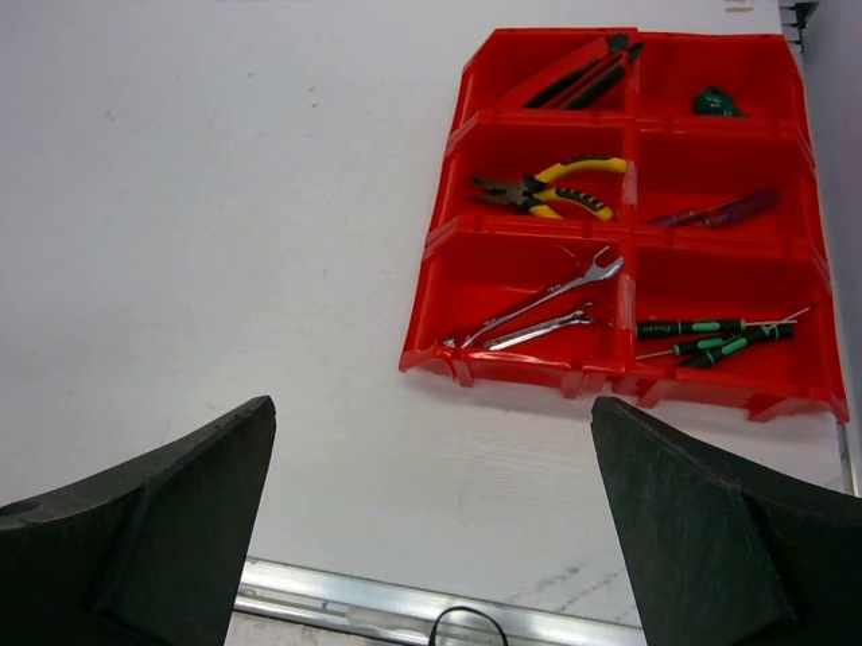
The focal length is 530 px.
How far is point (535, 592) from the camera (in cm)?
39.7
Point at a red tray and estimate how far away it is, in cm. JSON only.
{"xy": [539, 370], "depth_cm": 42.4}
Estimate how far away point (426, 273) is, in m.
0.470
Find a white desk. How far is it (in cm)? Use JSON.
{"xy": [204, 202], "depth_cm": 58.2}
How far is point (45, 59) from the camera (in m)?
0.709
